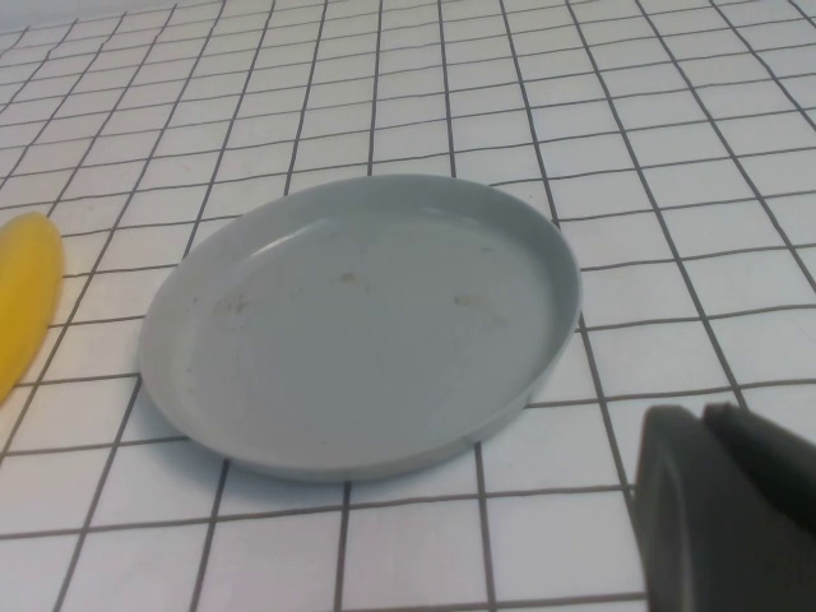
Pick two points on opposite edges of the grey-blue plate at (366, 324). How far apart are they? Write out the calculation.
Real size ≈ 18.3 cm
Edge pixels: (140, 349), (579, 307)
Apparent size = √((579 − 140)² + (349 − 307)²) = 441 px
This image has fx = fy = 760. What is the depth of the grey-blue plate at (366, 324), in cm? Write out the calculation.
Distance from the camera = focal length × real size / apparent size = 760 × 18.3 / 441 = 31.5 cm
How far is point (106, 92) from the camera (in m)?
0.56
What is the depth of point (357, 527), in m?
0.26
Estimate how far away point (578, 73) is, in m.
0.50
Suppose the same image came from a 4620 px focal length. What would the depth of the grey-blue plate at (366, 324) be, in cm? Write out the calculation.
Distance from the camera = focal length × real size / apparent size = 4620 × 18.3 / 441 = 191.7 cm
